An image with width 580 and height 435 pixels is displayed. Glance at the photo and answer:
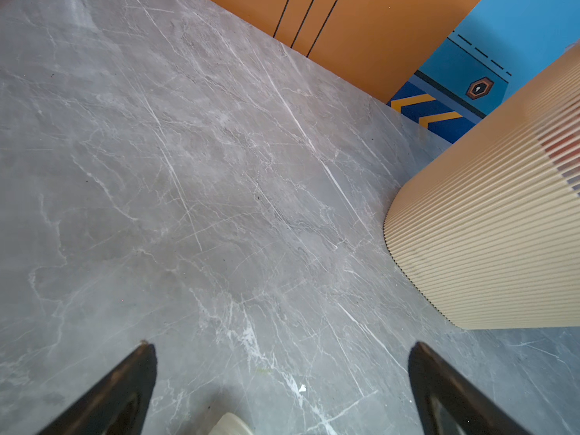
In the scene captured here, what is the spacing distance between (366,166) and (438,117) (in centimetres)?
29.5

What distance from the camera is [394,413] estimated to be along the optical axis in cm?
28.6

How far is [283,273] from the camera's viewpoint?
0.961 feet

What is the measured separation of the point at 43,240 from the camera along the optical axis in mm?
208

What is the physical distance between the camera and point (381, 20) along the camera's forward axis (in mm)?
452

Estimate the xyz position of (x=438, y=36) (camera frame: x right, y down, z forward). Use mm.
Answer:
(265, -302, 466)

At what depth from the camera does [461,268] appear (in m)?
0.316

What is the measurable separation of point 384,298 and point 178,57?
0.411 metres

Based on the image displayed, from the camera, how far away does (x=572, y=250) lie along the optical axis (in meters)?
0.233

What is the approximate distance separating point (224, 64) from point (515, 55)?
523 mm

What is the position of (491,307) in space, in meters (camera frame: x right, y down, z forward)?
(0.238, 0.100, 0.321)

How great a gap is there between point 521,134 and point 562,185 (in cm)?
5.5

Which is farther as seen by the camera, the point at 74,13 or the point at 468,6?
the point at 468,6

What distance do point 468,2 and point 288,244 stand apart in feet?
1.550

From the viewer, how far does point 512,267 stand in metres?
0.274

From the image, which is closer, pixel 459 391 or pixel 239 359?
pixel 459 391

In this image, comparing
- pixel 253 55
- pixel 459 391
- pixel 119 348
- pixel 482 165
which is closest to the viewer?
pixel 459 391

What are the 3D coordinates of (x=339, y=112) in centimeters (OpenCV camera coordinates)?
(8.9, -17.8, 47.2)

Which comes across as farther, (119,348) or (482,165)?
(482,165)

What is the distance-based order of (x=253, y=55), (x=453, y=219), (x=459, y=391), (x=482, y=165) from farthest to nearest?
(x=253, y=55) → (x=453, y=219) → (x=482, y=165) → (x=459, y=391)

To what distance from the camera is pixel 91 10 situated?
31.8cm

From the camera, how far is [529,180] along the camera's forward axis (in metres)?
0.236

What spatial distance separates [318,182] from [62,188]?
0.284m
